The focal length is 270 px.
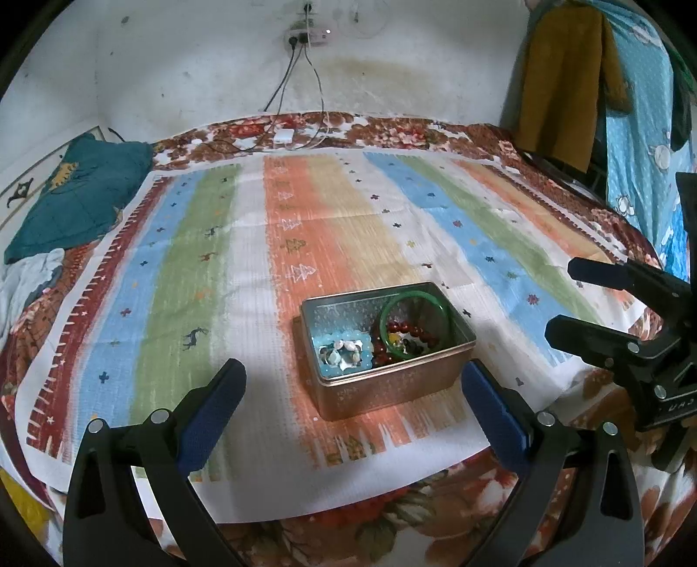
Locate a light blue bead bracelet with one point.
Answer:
(344,351)

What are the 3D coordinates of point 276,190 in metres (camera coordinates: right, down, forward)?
(-0.177, -0.223, 0.569)

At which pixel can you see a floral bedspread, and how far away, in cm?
(392,515), 16.1 cm

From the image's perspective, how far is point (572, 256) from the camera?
1.611ft

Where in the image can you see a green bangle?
(414,324)

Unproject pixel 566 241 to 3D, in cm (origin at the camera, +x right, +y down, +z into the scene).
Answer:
(57.4, -12.5, 54.4)

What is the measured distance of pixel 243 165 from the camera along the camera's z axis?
680 mm

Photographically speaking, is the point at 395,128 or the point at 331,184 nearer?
the point at 331,184

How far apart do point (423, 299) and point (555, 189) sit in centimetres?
106.4

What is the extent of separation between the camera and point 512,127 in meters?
1.120

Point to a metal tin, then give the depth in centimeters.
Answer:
(394, 388), 21.5 centimeters

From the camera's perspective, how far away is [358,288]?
0.358 m

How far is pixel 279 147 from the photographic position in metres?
0.817

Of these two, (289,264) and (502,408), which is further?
(289,264)

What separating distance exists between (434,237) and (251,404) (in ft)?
1.303

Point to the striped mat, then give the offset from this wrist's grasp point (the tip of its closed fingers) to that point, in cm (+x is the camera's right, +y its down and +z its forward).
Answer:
(183,271), offset (-26.2, -6.1, 22.4)

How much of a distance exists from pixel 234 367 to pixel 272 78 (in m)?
1.189

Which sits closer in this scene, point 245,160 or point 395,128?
point 245,160

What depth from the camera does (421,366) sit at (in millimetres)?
205

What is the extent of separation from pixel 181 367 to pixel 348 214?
0.395 metres

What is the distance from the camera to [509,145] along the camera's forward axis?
1039 mm

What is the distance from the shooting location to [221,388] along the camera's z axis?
3.40 inches
